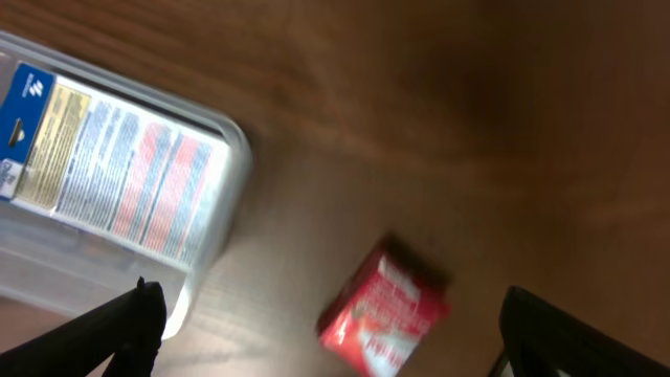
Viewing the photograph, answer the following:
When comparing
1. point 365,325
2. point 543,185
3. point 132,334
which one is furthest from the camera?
point 543,185

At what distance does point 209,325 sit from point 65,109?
8.37 inches

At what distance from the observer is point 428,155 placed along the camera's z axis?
28.0cm

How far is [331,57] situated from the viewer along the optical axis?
0.898 feet

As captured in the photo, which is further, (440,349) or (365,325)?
(440,349)

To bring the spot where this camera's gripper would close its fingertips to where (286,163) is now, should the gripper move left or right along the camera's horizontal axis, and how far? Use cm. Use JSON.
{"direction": "left", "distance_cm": 3.7}

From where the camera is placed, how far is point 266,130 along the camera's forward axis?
0.912 ft

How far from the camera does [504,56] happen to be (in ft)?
0.899

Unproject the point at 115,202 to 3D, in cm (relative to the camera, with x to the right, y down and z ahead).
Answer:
(-17.9, 1.3, 28.0)

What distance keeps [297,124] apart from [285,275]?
0.127m

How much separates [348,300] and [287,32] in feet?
0.713

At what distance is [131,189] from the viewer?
0.913ft

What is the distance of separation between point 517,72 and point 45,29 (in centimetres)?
38.3

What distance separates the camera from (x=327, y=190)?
0.924ft

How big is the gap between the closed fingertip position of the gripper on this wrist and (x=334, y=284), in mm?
198

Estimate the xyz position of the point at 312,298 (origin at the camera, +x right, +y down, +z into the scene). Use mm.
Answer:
(-16, 95, 288)

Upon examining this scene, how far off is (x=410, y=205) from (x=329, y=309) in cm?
11.1

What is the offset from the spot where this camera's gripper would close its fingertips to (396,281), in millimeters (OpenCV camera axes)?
(49, 37, 163)

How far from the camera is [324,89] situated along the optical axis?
0.276 metres

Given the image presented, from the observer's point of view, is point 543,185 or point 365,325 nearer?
point 365,325

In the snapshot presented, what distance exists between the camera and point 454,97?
27.6 cm

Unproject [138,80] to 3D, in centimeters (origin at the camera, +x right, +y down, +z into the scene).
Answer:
(-15.7, -8.7, 27.4)

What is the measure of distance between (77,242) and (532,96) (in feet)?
1.303

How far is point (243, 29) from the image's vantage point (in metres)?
0.272

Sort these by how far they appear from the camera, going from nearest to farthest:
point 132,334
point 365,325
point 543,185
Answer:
1. point 132,334
2. point 365,325
3. point 543,185

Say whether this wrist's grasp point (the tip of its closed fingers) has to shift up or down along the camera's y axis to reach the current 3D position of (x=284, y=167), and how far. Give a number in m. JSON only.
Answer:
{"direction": "up", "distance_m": 0.051}
